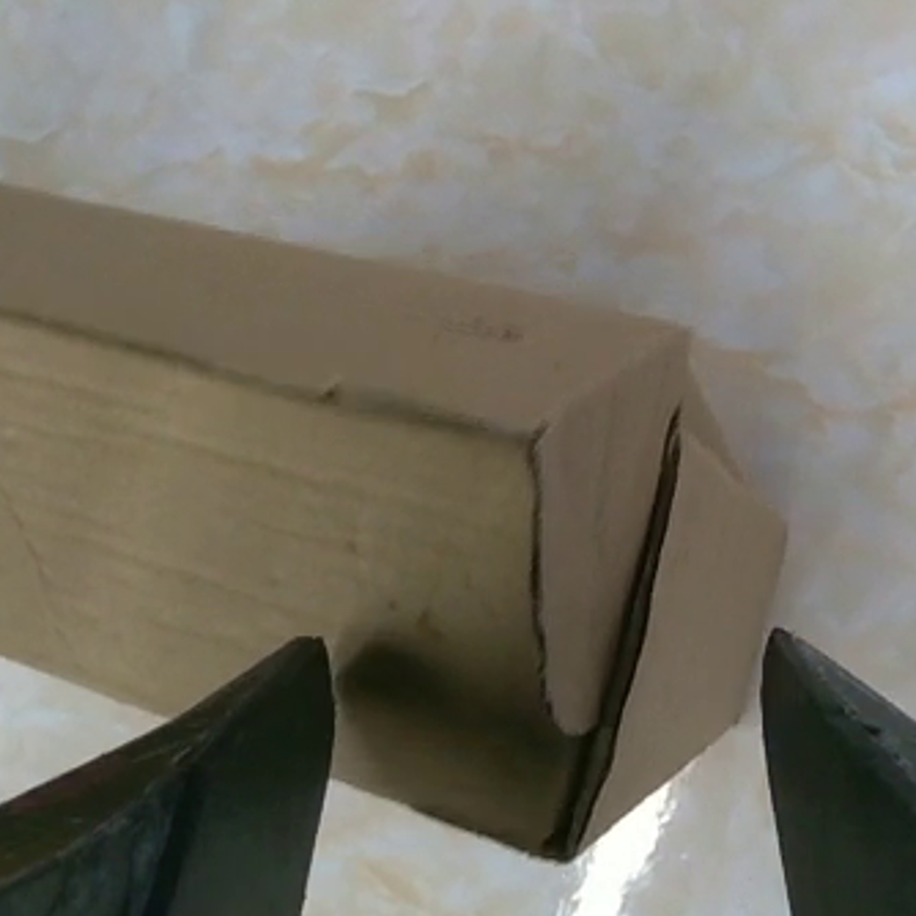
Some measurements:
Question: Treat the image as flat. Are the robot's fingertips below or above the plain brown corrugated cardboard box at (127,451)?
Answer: below

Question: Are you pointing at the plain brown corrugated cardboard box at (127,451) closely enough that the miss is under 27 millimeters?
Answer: no

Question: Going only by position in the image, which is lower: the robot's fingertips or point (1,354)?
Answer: the robot's fingertips

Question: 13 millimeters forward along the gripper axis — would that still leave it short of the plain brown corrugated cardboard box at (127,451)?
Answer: yes

